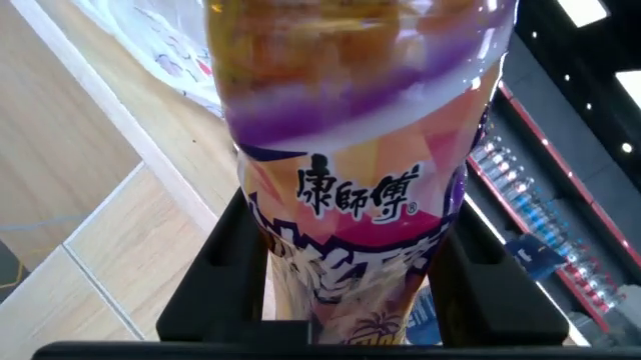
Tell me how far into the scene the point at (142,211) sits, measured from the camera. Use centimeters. 28.5cm
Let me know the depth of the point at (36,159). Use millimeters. 909mm
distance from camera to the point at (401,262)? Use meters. 0.084m
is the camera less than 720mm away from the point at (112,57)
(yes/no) yes
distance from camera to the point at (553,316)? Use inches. 2.6in
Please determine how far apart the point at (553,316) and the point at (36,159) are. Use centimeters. 118.2cm
